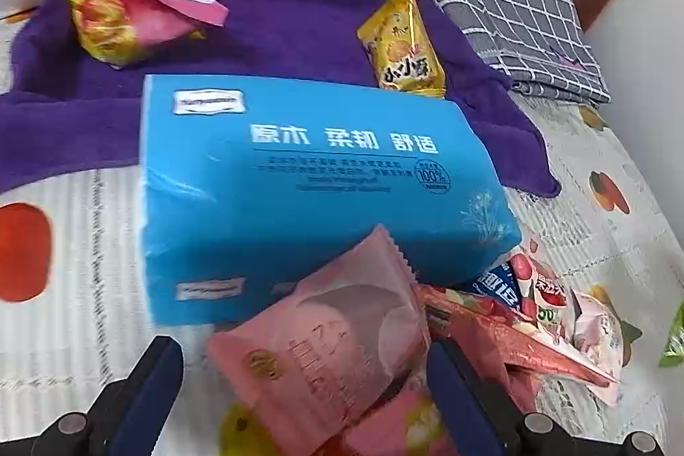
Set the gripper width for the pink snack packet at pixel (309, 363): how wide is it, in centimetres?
4.3 cm.
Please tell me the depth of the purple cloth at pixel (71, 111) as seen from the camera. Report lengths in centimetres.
15.3 cm.
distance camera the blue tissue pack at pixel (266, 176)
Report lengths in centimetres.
12.9 cm.
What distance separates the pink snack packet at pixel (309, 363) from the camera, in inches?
4.5 in.
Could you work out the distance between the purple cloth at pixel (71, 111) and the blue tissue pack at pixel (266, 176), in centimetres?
10.3 cm.
